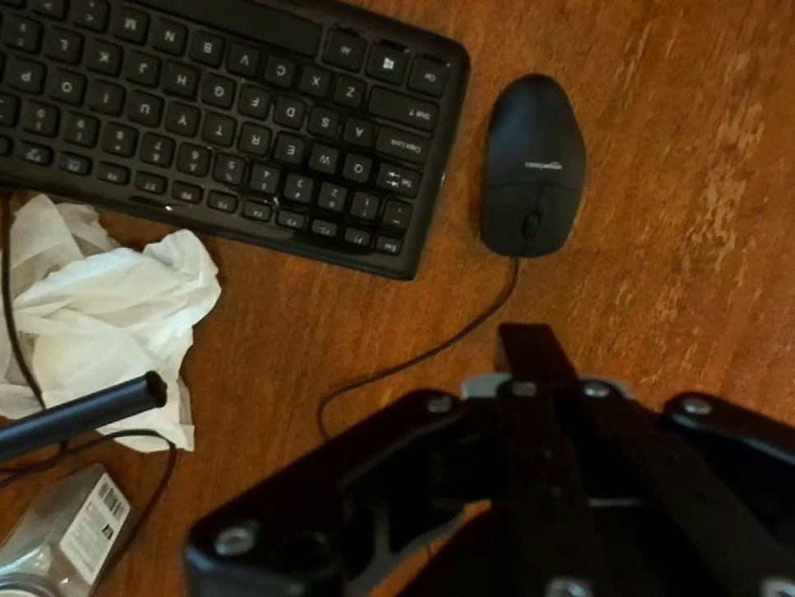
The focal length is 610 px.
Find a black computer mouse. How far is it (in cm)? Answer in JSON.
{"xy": [536, 148], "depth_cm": 34.3}
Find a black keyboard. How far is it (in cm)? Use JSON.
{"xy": [238, 118], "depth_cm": 32.6}
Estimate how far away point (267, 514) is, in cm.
9.0
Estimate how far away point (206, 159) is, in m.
0.324
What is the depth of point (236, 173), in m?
0.329
